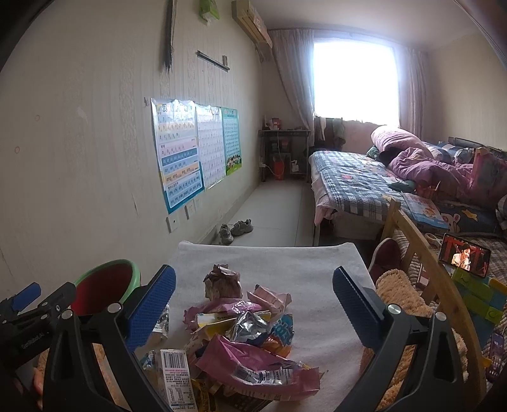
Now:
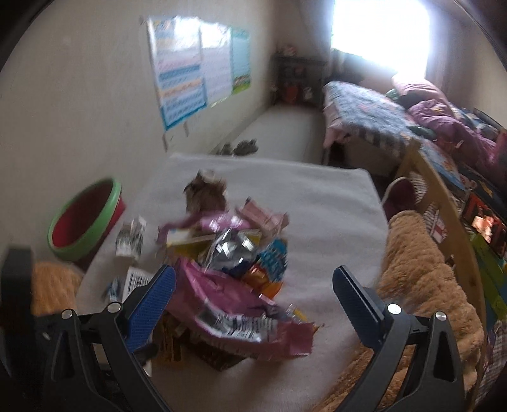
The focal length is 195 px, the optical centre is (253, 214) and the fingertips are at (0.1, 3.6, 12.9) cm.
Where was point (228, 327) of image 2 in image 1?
[256, 379]
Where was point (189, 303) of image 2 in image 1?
[224, 366]
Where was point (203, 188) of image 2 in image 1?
[220, 278]
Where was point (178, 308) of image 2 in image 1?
[215, 370]
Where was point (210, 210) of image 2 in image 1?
[227, 297]
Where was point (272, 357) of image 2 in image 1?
[291, 396]
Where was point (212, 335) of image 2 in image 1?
[245, 385]
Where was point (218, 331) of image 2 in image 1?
[249, 382]
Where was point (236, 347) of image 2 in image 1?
[263, 392]
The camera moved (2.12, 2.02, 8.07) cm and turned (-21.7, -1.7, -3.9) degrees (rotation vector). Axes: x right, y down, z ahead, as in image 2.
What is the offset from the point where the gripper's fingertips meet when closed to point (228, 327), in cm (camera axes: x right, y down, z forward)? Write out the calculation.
Same point in image 1: (256, 379)
Lens distortion: too large to triangulate
Estimated depth ≈ 15.1 cm
Right of the camera ≈ -2.2 cm
Down from the camera ≈ 10.1 cm
From the fingertips = (right, down, depth) - fingertips = (-2.2, 10.1, 15.1) - (0.1, 3.6, 12.9) = (-2.3, 6.5, 2.2) cm
Between the fingers? no
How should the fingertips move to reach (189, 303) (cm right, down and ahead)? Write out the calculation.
Same point in image 1: (224, 366)
Lens distortion: large, but it has little effect on this depth
Without the rotation = (224, 366) rotated by (21.7, 1.7, 3.9) degrees = (228, 269)
Parallax in x = 228 - 189 = 39 px
Pixels from centre = 228 - 253 = -25 px
Depth = (focal length · move right - pixels from centre · move ahead) / parallax = (195 · 2.12 - (-25) · 8.07) / 39 = (413.4 - (-201.75)) / 39 = 615.15 / 39 = 15.8 cm
Right of the camera ≈ -5.9 cm
Down from the camera ≈ 8.2 cm
From the fingertips = (right, down, depth) - fingertips = (-5.9, 8.2, 15.8) - (0.1, 3.6, 12.9) = (-6.0, 4.6, 2.9) cm
Between the fingers? no
